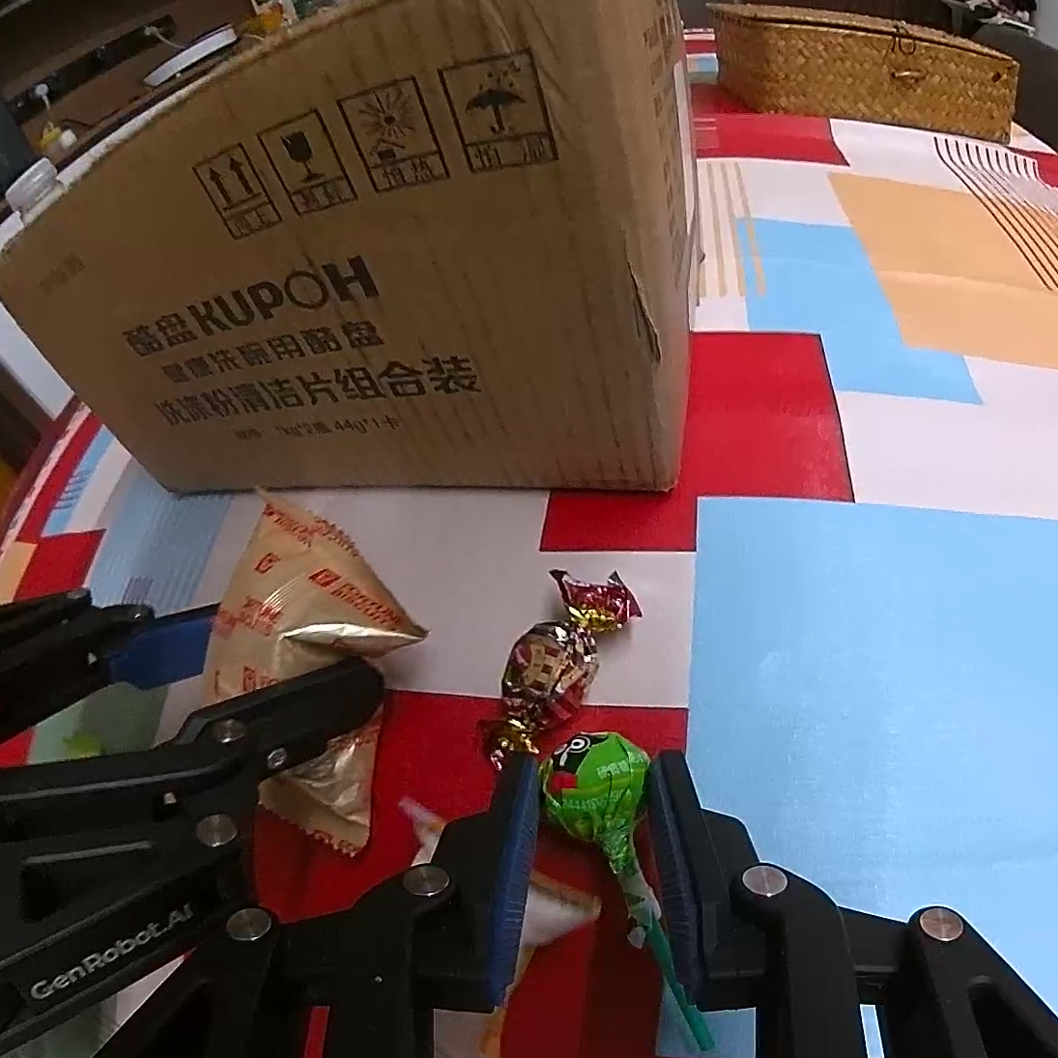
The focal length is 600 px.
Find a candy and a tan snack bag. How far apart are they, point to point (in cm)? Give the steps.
Candy: pixel (554, 664), depth ~ 14.3 cm
Tan snack bag: pixel (301, 602), depth ~ 12.7 cm
Offset across the image ~ 6.0 cm
Depth offset = 14.3 - 12.7 = 1.6 cm
Total distance = sqrt(offset across the image**2 + depth offset**2) = sqrt(6.0**2 + 1.6**2) = 6.2 cm
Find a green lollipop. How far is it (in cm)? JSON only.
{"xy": [591, 781], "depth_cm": 11.7}
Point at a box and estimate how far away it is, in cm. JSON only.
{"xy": [403, 244], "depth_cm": 10.5}
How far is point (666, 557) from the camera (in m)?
0.172
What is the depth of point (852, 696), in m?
0.144
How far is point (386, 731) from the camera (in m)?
0.162
